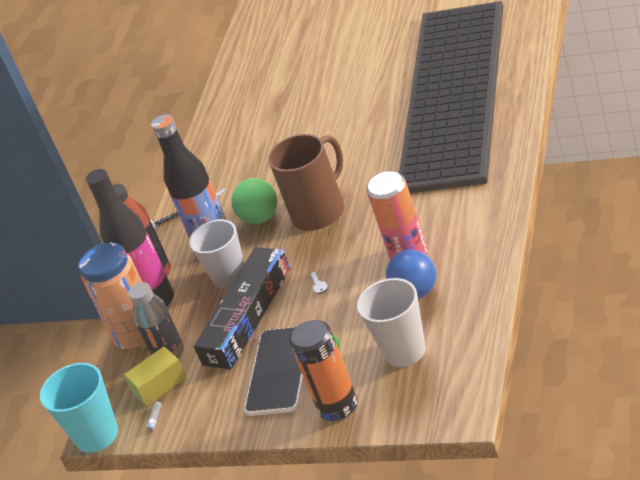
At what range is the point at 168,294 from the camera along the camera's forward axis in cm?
239.0

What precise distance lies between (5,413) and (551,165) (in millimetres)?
1303

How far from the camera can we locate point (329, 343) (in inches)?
81.14

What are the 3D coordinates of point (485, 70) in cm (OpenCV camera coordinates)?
(25.0, -25.6, 257.0)

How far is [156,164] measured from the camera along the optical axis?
4177 mm

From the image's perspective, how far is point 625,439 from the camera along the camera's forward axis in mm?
3118

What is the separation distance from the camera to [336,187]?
2420 mm

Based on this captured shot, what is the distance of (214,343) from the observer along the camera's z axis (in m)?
2.249

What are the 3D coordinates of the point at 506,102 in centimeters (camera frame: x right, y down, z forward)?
(27.6, -20.4, 252.5)

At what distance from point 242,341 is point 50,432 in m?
1.392

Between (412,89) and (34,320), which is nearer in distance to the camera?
(412,89)

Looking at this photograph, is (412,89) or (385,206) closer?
(385,206)

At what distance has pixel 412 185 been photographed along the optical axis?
241.9 centimetres

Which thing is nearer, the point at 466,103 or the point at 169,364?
the point at 169,364

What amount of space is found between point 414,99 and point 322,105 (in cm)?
16.0

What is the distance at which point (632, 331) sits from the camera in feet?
10.876

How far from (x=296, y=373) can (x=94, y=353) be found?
5.172 feet
